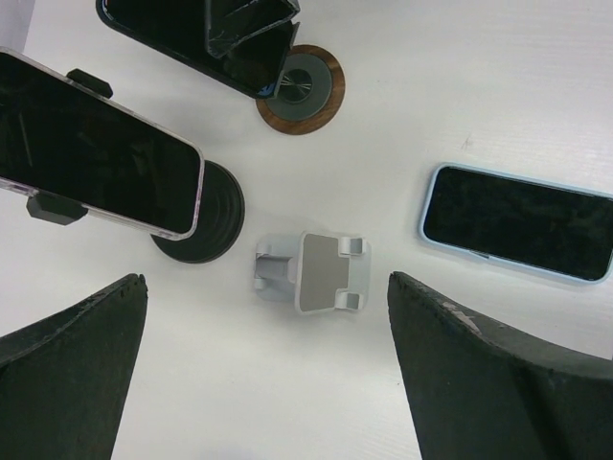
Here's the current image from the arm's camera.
Q1. Tell me whether the black phone stand at (220, 219) sits left of the fingers. (Y/N)
A1. Y

Q2. How far forward of the tool tip is the black phone stand at (220, 219), along the tool axis?
A2. Approximately 7.8 inches

